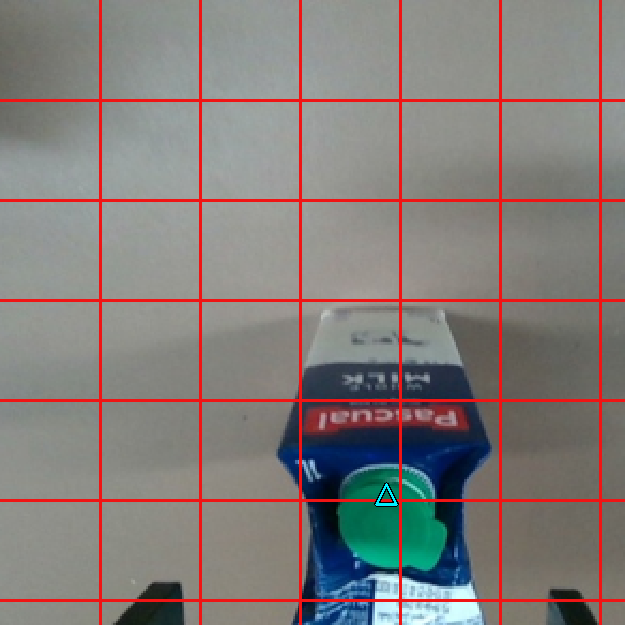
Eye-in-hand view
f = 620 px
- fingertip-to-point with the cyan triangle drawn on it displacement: Right 5 mm, then up 27 mm, then forward 28 mm
